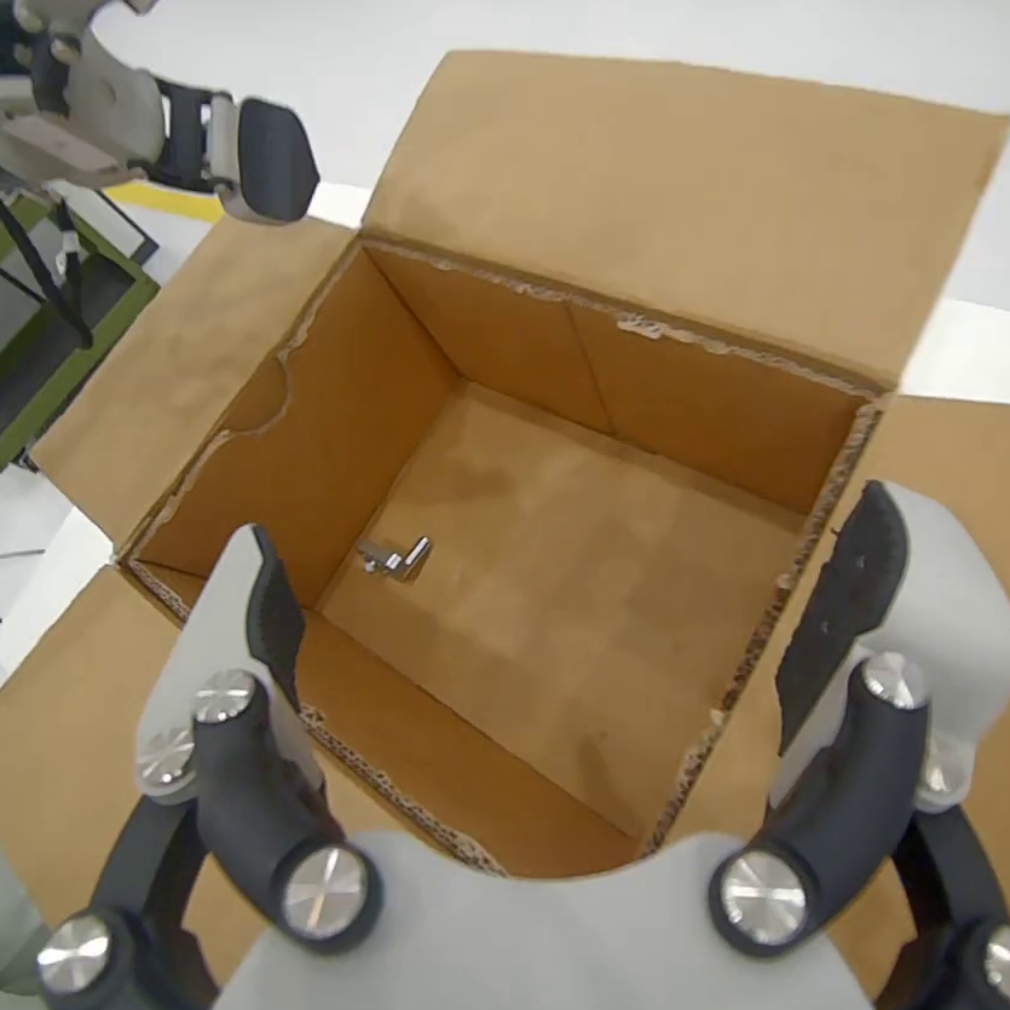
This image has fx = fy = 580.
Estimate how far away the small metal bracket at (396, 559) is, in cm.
42.3
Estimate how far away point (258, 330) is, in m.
0.335
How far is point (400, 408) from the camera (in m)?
0.432
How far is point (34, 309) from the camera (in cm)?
151.2
